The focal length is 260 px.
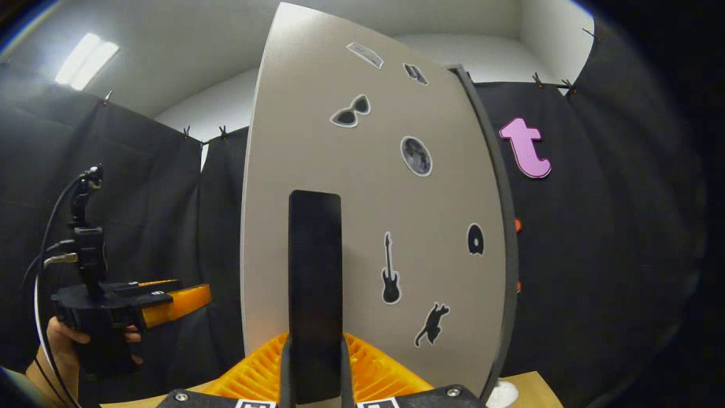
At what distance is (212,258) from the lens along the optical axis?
0.765 m

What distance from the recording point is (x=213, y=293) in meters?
0.714

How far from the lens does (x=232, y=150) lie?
956 mm

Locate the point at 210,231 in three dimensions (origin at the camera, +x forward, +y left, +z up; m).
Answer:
(0.808, 0.557, -0.113)

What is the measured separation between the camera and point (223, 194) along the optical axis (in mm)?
873

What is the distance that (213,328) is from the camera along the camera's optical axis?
2.177 ft

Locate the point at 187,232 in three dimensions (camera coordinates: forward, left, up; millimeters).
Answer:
(808, 679, -121)

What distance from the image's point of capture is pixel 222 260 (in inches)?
30.02

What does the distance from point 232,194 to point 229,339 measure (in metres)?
0.616

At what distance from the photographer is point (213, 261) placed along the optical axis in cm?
76.1

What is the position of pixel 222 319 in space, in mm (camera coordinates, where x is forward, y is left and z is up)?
(678, 460, -448)

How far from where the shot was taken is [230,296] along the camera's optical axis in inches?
27.91

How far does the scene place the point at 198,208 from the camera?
2.821 ft
